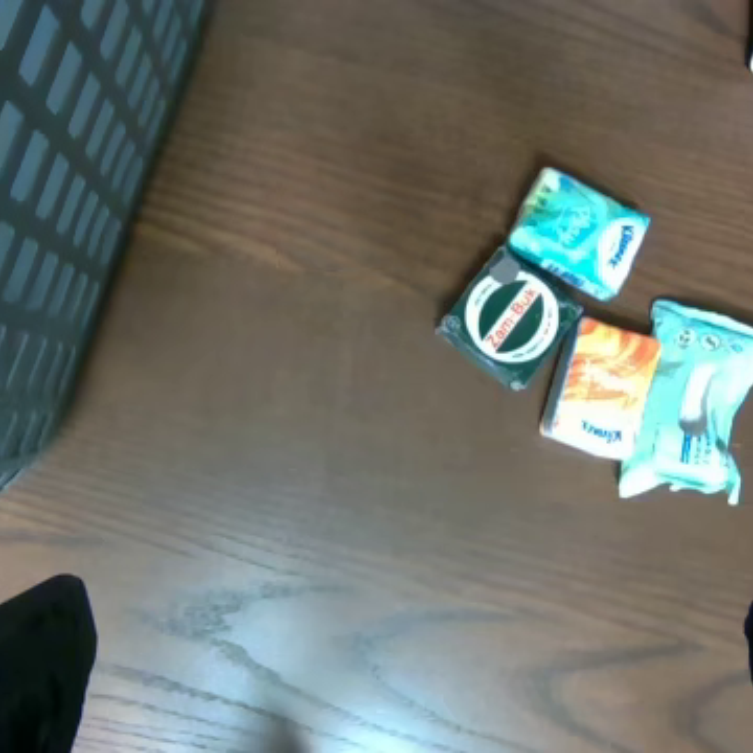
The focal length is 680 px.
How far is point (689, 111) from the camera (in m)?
0.448
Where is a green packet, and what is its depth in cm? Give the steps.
Position in the image: (509, 321)
Opposite edges: (468, 288), (553, 352)
Apparent size = √((553 - 468)² + (352 - 288)²) = 106 px
Real size ≈ 6.3 cm
Depth = focal length · real size / apparent size = 680 · 6.3 / 106 = 40.4 cm
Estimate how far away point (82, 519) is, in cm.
40.0
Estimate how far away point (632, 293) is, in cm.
43.6
